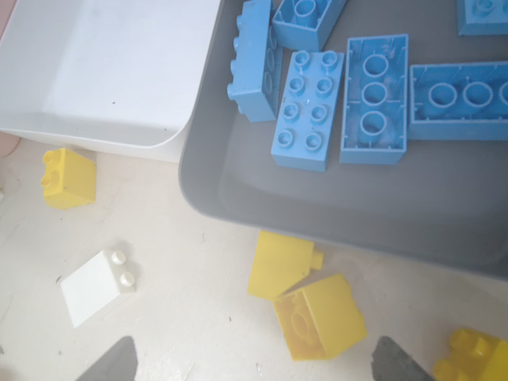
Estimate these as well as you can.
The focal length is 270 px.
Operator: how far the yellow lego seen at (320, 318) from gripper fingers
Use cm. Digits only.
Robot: 4.7
